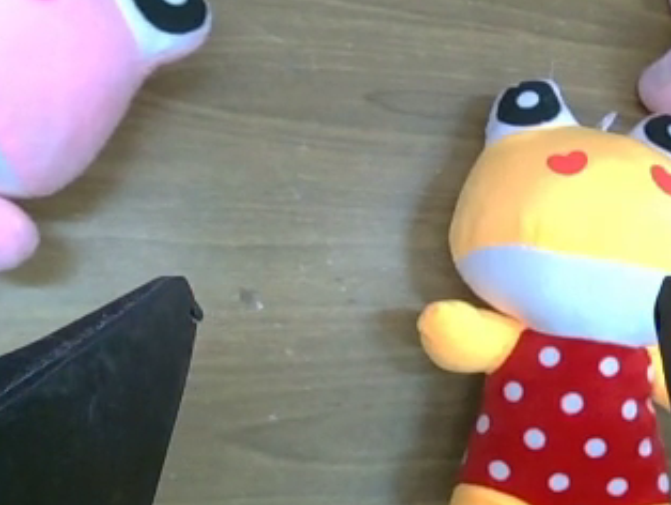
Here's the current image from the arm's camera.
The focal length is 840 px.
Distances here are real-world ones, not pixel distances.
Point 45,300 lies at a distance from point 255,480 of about 11cm.
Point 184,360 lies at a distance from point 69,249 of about 21cm.
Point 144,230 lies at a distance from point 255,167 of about 5cm.
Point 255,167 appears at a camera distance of 37cm.
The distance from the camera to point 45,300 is 35cm.
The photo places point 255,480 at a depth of 36cm.
